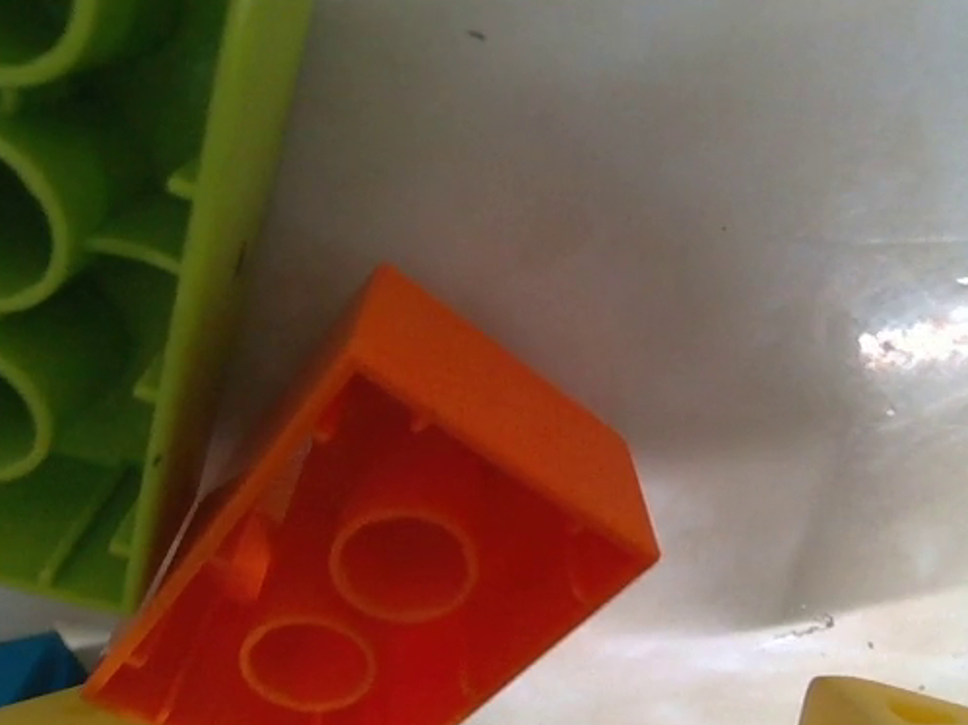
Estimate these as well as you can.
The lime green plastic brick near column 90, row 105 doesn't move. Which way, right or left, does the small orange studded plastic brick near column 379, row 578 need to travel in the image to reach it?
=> Left.
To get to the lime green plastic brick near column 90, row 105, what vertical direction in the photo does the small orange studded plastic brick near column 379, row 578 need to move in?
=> Up.
